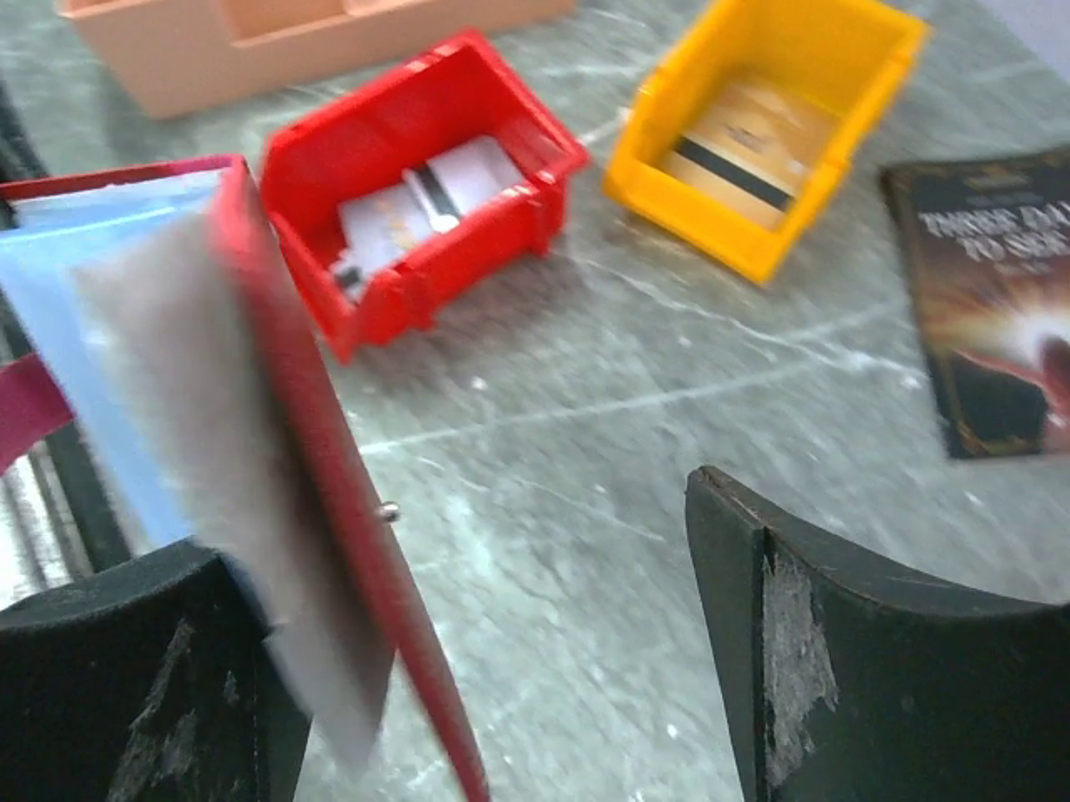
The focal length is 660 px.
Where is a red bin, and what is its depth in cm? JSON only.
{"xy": [458, 92], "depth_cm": 41.2}
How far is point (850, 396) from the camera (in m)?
0.402
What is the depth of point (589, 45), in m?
0.488
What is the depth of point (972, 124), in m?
0.464
